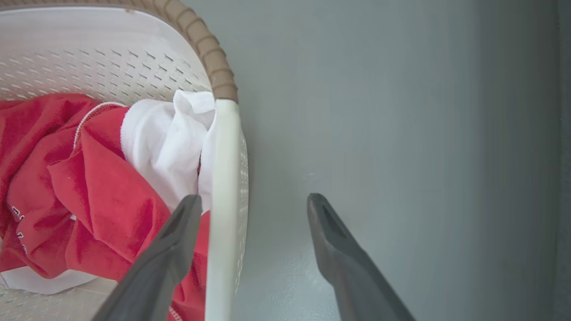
What is the distance between the camera and point column 156, row 217, in mm? Leave out the unit. Answer: 164
how far behind point column 93, row 207, depth-wise, is point column 97, row 281, in mm? Leave out the unit. Answer: 54
Of point column 138, row 210 and point column 52, row 201, is the latter farther from the camera? Answer: yes
Checking: how far is point column 12, row 316 from my camera right now, in mm? Leave out the unit. Answer: 176
How far is it from point column 52, row 201 over to point column 97, row 281, in mm? Leave out the unit. Answer: 83
